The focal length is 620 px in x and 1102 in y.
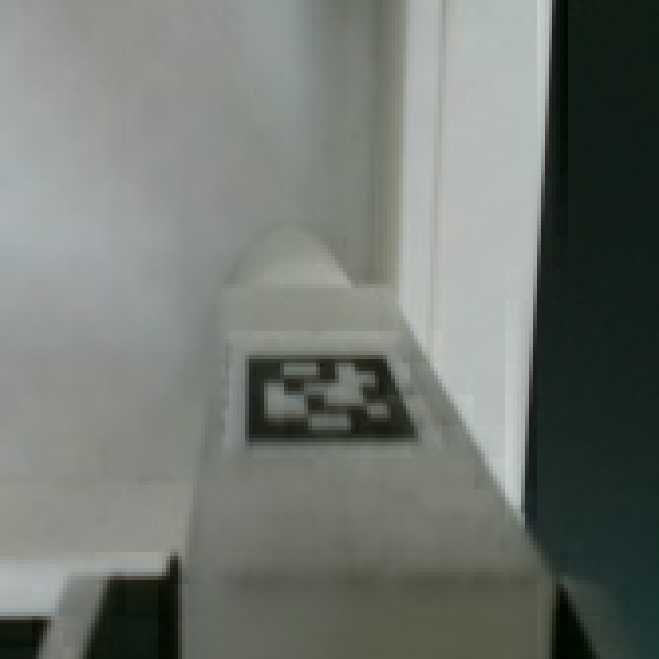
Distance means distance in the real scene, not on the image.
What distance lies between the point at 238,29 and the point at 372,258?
4.3 centimetres

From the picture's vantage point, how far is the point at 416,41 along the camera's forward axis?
0.117 metres

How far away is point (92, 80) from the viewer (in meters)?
0.134

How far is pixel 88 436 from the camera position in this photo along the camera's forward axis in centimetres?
14.4

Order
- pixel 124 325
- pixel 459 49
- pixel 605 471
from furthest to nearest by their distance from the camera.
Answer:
pixel 605 471 > pixel 124 325 > pixel 459 49

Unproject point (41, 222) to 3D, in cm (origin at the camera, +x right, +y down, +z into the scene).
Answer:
(-6.5, -1.3, 13.6)

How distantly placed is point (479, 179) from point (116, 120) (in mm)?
78

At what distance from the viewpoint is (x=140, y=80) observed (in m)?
0.135

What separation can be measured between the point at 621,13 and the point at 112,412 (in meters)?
0.130

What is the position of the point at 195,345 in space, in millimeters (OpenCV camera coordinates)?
(-31, 2, 145)

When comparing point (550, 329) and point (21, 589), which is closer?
point (21, 589)

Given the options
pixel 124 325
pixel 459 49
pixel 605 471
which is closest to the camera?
pixel 459 49

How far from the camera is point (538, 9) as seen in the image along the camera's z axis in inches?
4.66

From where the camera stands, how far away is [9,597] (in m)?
0.120

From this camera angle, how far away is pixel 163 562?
12.2cm

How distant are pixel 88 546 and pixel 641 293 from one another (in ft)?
0.439

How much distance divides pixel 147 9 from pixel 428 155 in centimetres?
6.4

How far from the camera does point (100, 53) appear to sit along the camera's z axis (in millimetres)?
133

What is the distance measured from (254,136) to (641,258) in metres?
0.096

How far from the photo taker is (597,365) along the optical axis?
161 mm

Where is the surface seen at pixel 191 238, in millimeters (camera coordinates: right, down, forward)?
(-32, -12, 141)

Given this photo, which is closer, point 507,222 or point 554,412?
point 507,222

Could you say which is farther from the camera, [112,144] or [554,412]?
[554,412]
